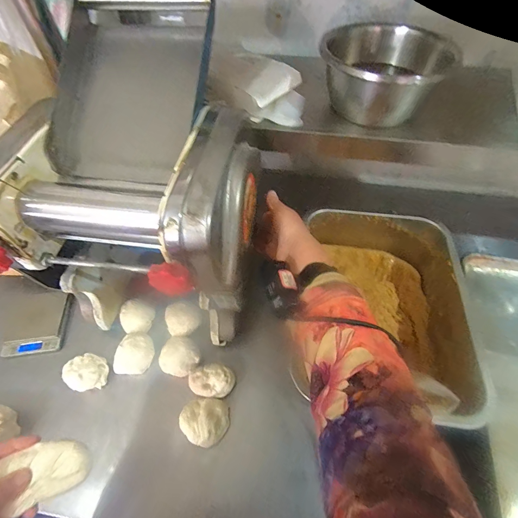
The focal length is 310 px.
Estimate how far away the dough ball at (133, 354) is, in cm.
56.5
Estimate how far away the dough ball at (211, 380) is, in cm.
52.9
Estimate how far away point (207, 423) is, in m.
0.480
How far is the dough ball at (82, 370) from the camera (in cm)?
54.2
